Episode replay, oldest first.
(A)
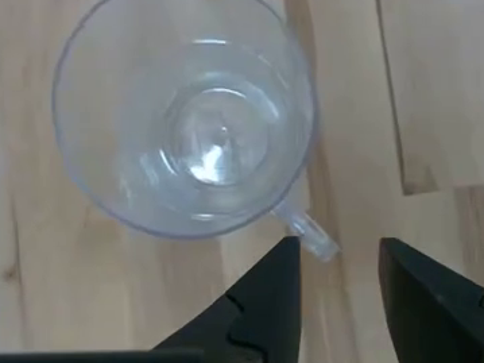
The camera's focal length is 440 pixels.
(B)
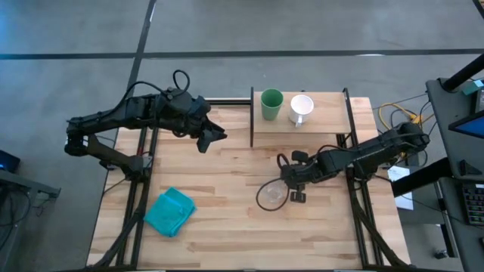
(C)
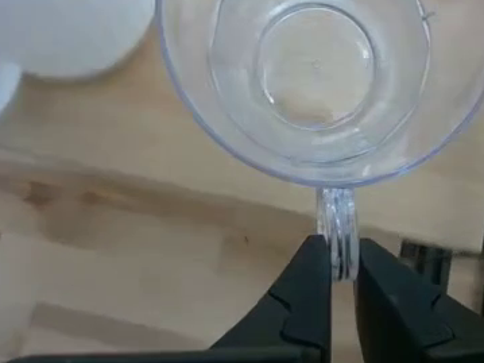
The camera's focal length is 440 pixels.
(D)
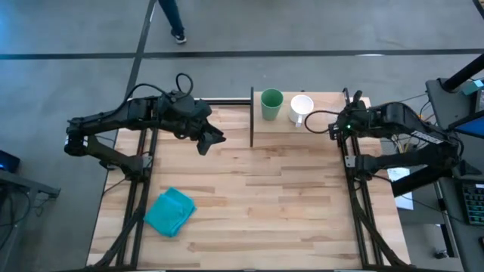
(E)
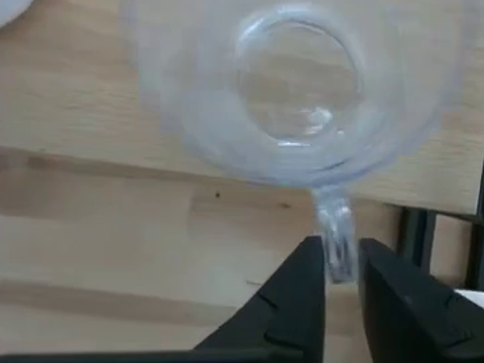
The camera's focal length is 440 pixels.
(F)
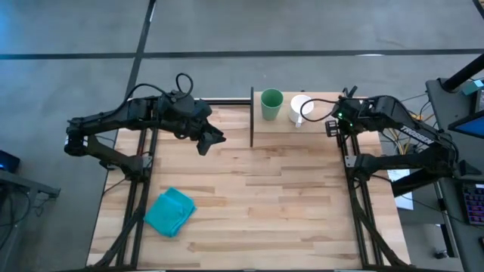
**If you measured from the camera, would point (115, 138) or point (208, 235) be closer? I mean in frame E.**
Point (115, 138) sits closer.

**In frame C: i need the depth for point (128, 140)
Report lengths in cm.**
Approximately 21.6 cm.

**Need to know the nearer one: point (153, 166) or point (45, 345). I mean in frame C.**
Going with point (153, 166).

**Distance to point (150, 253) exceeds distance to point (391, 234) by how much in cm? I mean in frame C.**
Depth difference is 16.4 cm.

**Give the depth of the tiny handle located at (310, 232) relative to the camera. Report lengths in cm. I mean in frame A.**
I'd estimate 20.2 cm.

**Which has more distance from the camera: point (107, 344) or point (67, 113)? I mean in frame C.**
Point (107, 344), it's more distant.

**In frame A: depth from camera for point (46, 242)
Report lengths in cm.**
Depth: 21.2 cm.

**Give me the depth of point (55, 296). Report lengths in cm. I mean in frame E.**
It's roughly 33.5 cm from the lens.

